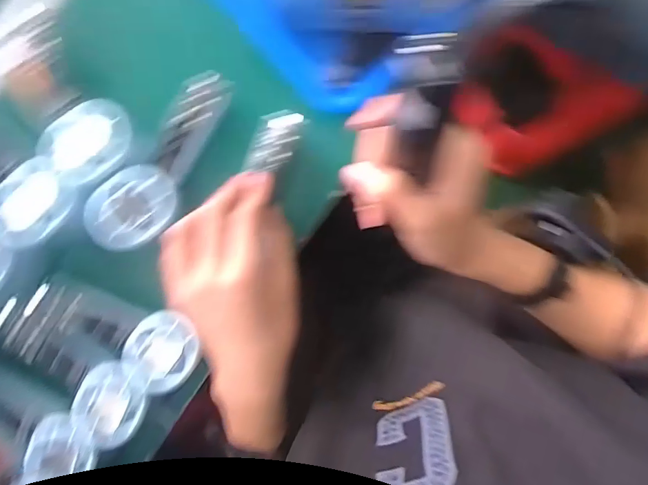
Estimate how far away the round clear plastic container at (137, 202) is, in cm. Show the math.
Edges: (83, 207), (178, 207)
Physical size ~ 7.8 cm
Size in pixels = 178 - 83 = 95 px
Focal length ~ 430 px
Distance from the camera = focal length * physical size / size in pixels = 430 * 7.8 / 95 = 35.3 cm
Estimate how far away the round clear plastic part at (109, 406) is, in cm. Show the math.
Edges: (109, 361), (109, 450)
Physical size ~ 7.5 cm
Size in pixels = 450 - 361 = 89 px
Distance from the camera = focal length * physical size / size in pixels = 430 * 7.5 / 89 = 36.2 cm
